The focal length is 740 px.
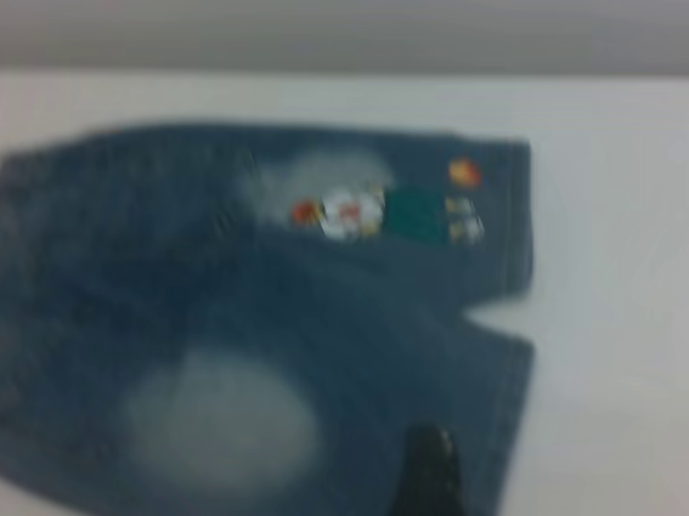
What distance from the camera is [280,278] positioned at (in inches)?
23.27

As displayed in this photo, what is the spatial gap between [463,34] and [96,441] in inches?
22.16

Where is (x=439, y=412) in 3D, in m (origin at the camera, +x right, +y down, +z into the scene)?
(0.066, 0.107, 0.510)

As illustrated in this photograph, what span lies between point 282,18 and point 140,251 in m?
0.346

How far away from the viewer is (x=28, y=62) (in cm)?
95.4

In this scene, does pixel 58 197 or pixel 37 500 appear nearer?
pixel 37 500

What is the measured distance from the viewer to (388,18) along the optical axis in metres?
0.815

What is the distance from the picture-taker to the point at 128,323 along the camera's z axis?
1.930 ft

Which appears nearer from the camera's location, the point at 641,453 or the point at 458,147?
the point at 641,453

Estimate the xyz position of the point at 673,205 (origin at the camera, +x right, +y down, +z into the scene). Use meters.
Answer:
(0.274, -0.043, 0.621)

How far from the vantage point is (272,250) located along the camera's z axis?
60.9 centimetres

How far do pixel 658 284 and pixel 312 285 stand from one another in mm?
266

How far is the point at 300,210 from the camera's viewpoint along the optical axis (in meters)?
0.648

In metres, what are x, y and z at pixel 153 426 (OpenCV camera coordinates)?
(-0.135, 0.120, 0.524)

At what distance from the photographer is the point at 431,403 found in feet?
1.687

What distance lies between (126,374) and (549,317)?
32.1cm

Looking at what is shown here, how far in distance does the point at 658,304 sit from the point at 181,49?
0.615 m

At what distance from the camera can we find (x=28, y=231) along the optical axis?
68.1cm

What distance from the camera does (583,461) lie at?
48.2cm

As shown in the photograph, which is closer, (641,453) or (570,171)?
(641,453)

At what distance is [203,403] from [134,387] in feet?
0.184
